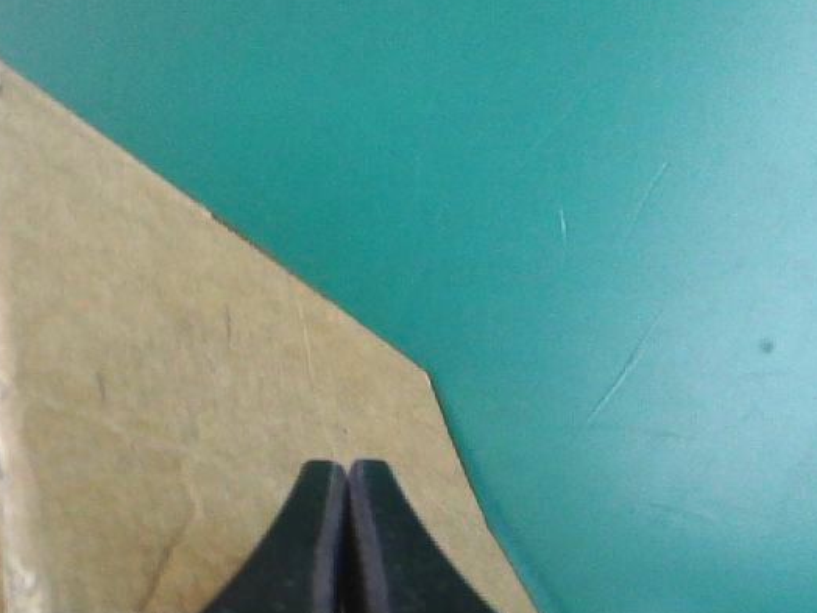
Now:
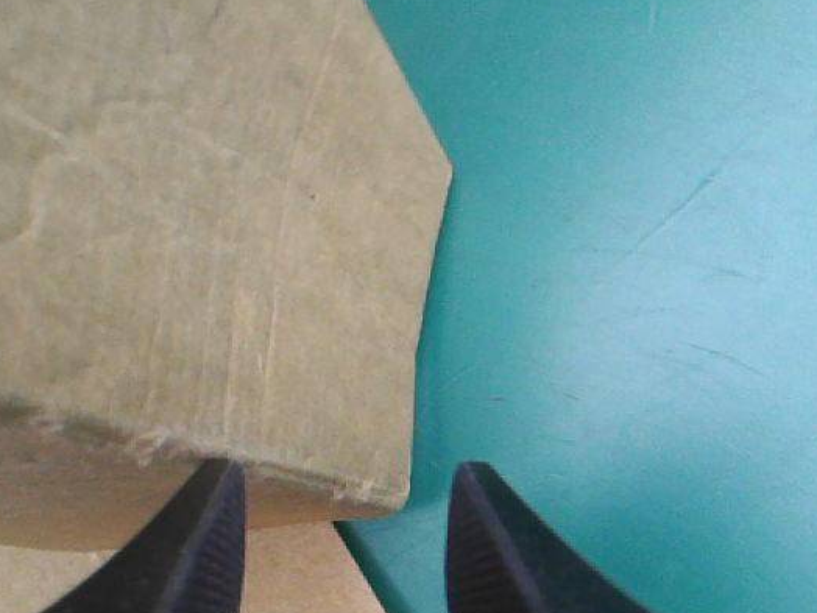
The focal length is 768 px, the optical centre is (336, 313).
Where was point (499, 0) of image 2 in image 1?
[441, 233]
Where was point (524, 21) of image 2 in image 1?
[463, 246]
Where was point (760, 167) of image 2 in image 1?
[671, 343]
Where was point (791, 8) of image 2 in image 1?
[668, 208]
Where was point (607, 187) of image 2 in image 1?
[552, 375]
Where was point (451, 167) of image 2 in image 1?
[425, 372]
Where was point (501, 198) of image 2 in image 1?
[470, 395]
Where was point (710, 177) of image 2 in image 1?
[632, 356]
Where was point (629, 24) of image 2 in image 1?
[544, 238]
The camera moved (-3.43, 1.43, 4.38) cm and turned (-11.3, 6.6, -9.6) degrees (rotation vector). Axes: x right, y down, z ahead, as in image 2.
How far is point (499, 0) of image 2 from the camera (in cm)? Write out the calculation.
Same point in image 1: (441, 233)
Lens distortion: small
Without the rotation = (441, 233) rotated by (11.3, -6.6, 9.6) degrees = (379, 89)
Shift in x = 379 - 499 = -120 px
Pixels from centre = 379 - 336 = 43 px
Depth = (focal length · move right - pixels from centre · move ahead) / shift = (768 · (-3.43) - 43 · 4.38) / (-120) = (-2634.24 - 188.34) / (-120) = -2822.58 / (-120) = 23.5 cm
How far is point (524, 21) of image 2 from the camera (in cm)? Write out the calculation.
Same point in image 1: (463, 246)
Lens distortion: small
Without the rotation = (463, 246) rotated by (11.3, -6.6, 9.6) degrees = (399, 107)
Shift in x = 399 - 524 = -125 px
Pixels from centre = 399 - 336 = 63 px
Depth = (focal length · move right - pixels from centre · move ahead) / shift = (768 · (-3.43) - 63 · 4.38) / (-125) = (-2634.24 - 275.94) / (-125) = -2910.18 / (-125) = 23.3 cm
